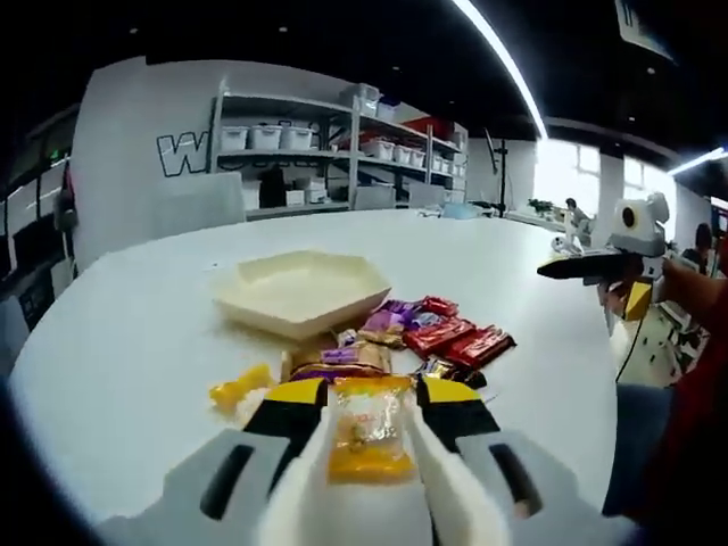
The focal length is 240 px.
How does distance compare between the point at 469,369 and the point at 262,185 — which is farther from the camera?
the point at 262,185

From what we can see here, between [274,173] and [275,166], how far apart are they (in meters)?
0.17

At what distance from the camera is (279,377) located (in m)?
0.17

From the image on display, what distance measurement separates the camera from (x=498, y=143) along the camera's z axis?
4391 millimetres

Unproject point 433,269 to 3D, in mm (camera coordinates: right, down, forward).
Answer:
(120, -9, 425)

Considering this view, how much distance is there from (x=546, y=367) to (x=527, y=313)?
0.12 meters

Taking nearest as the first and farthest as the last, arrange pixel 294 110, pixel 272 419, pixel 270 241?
pixel 272 419, pixel 270 241, pixel 294 110

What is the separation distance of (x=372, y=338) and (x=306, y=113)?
9.335 feet

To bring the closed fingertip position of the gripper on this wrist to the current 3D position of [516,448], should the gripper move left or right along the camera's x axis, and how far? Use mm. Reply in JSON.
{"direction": "right", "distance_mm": 43}

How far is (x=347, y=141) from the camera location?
2716 millimetres

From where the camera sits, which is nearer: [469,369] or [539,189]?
[469,369]

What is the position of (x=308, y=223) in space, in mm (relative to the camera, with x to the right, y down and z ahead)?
(-227, -192, 886)

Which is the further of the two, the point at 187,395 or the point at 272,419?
the point at 187,395

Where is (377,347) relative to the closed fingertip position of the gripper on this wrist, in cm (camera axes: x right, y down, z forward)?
(1.0, 1.0, 6.8)

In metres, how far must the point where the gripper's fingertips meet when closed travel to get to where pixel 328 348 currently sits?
0.09

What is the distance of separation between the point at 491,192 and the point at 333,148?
3.55 metres

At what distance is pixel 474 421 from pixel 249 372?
0.15 metres

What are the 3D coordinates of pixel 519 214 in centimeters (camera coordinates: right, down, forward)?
(218.5, -85.8, 289.6)

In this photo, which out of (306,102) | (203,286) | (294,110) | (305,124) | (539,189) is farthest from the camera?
(539,189)

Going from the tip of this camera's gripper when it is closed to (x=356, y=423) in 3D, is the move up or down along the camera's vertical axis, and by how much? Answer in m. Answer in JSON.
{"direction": "down", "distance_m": 0.036}

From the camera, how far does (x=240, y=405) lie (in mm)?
116

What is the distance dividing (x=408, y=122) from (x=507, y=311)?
4.31m

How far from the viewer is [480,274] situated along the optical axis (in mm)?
404

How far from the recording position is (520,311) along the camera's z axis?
274 millimetres

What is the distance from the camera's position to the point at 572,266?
0.21 m

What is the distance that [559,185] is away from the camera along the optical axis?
3.67 metres

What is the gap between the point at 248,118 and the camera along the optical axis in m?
1.99
